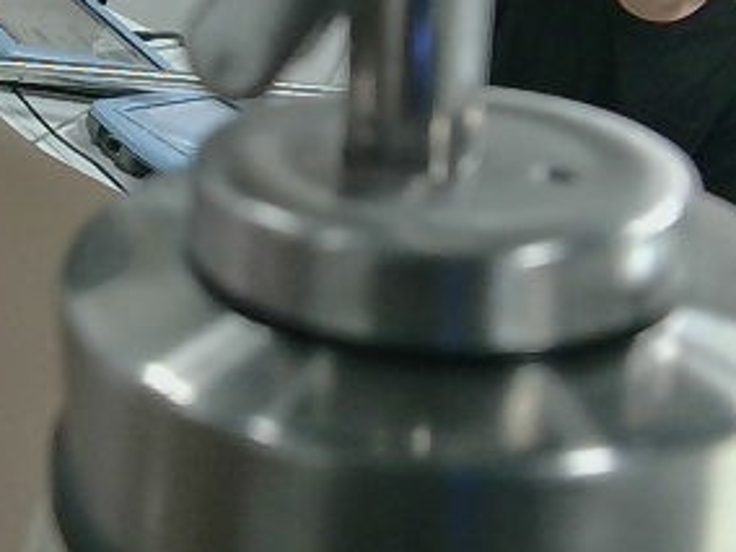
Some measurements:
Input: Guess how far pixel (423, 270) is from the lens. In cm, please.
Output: about 18.0 cm
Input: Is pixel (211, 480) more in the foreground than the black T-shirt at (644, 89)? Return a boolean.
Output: true
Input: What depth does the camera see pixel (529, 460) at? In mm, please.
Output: about 174 mm
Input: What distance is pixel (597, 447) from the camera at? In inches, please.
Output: about 7.1 in
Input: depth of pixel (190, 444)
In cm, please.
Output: about 17.6 cm
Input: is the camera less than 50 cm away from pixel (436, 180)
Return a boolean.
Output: true
